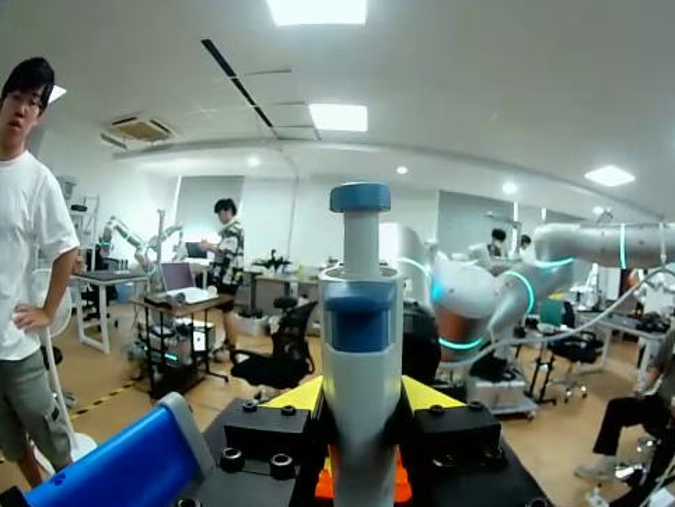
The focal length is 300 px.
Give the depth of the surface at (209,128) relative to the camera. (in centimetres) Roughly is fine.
338cm
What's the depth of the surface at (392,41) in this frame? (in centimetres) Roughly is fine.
165cm
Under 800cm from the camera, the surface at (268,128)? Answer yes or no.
yes
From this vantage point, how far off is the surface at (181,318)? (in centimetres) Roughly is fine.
285cm
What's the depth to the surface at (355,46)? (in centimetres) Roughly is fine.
177cm
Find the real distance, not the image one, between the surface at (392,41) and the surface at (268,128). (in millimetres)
2158mm
